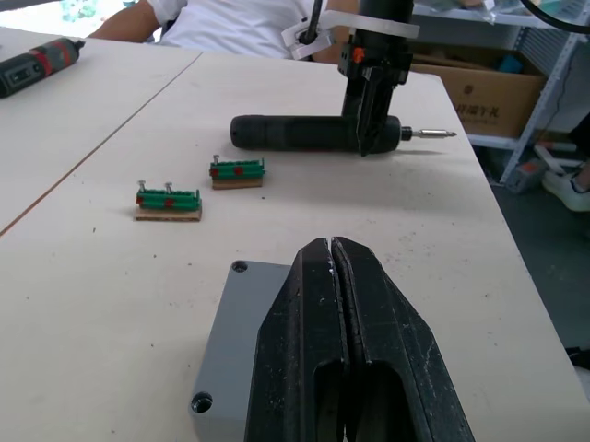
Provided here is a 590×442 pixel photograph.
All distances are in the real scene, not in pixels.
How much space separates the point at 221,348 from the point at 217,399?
0.021 metres

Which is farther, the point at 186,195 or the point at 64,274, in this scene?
the point at 186,195

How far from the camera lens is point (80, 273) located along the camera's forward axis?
234mm

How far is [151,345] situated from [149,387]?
0.079 feet

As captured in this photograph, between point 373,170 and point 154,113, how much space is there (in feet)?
0.847

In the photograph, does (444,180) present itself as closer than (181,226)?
No

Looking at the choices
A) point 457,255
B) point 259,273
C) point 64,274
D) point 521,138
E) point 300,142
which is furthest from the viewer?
point 521,138

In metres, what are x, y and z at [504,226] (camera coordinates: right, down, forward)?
(0.179, 0.008, 0.307)

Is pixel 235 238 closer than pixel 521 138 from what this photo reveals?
Yes

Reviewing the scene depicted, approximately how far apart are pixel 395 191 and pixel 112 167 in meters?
0.259

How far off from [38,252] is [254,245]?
14.8 cm

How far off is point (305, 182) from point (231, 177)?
0.067 m

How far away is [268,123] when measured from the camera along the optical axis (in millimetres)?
353

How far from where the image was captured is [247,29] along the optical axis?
88.6 centimetres

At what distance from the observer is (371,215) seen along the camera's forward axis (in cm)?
30.5

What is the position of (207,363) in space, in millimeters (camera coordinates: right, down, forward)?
(-34, 57, 141)

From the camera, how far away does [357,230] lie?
289mm

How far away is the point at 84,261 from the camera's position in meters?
0.242

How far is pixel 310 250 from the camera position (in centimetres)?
8.4

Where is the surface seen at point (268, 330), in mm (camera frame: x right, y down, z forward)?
(-5, 20, 65)

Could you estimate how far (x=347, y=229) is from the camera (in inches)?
11.38

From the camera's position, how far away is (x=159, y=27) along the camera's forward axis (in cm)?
95.4

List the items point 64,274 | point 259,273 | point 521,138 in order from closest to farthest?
point 259,273 → point 64,274 → point 521,138
